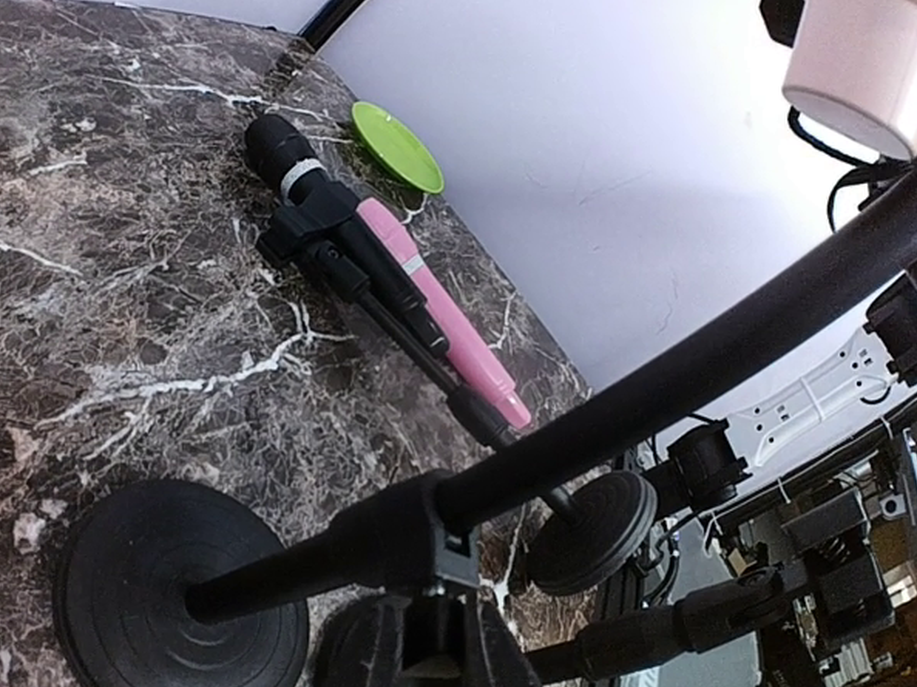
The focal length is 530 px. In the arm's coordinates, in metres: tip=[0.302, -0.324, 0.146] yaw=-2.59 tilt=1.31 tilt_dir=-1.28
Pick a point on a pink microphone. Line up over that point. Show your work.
Pink microphone: at (471, 357)
Going straight down, the gripper lands at: (185, 668)
Offset right in the image ~ 0.178 m
Offset up in the image ~ 0.273 m
Image right, in the arm's axes = (cos(yaw), sin(yaw)) = (cos(-2.59), sin(-2.59)) = (-0.852, -0.524)
Image up, in the arm's axes = (-sin(yaw), cos(yaw)) = (0.524, -0.852)
Move = offset right * image right + offset up * image up = 0.178 * (-0.852, -0.524) + 0.273 * (0.524, -0.852) = (-0.009, -0.326) m
Goal = tip + move = (0.302, -0.324) + (-0.009, -0.326) = (0.293, -0.650) m
Distance to move = sqrt((-0.009)**2 + (-0.326)**2) = 0.326 m
Lined up to begin with (within 0.02 m)? 0.326 >= 0.02, so no
